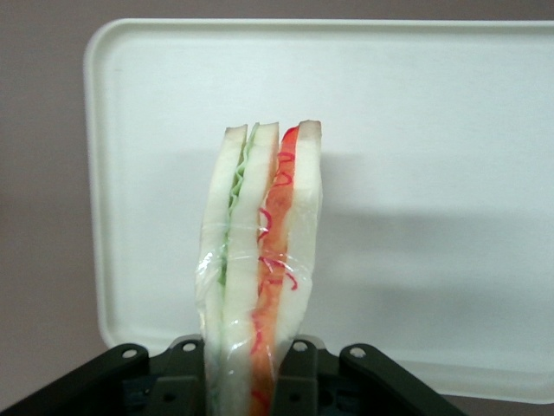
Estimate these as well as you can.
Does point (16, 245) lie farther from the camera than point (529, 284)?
yep

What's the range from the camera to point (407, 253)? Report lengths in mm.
roughly 251 mm

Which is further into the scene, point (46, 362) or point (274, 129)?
point (46, 362)

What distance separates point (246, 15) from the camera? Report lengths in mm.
roughly 235 mm

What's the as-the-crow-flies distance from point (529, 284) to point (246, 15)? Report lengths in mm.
roughly 283 mm

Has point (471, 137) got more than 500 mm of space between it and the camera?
nope

